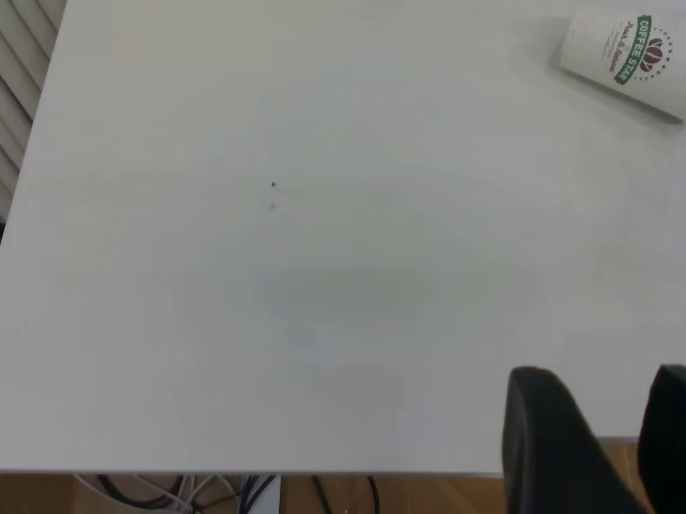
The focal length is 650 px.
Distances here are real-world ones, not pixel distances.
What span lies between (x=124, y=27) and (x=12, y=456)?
0.422 metres

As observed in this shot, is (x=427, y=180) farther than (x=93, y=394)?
Yes

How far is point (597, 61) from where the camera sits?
573 millimetres

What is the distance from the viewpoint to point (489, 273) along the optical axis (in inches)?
20.90

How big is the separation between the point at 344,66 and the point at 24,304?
1.164 ft

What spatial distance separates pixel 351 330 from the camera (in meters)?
0.515

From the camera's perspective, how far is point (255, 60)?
0.641m

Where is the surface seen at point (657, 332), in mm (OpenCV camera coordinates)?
(233, 51, 503)

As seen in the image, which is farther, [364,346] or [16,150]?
[16,150]

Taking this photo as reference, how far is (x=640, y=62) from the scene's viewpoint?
544mm

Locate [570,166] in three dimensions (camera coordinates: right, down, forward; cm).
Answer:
(19.1, -8.5, 57.2)

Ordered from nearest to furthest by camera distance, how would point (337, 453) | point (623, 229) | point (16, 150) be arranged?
point (337, 453) < point (623, 229) < point (16, 150)

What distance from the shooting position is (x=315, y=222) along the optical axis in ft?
1.836

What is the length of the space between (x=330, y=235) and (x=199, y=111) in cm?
18.2

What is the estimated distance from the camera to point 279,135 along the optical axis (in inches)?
23.65

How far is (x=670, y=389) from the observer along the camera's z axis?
0.120 meters

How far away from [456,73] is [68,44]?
38.5 centimetres

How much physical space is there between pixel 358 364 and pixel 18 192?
1.123ft

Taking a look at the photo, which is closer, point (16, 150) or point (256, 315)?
point (256, 315)

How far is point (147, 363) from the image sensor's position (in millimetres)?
512

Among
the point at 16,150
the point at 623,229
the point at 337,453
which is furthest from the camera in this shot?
the point at 16,150

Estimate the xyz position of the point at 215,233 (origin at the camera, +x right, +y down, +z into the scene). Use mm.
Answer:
(-114, -26, 559)

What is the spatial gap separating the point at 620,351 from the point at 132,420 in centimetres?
36.9
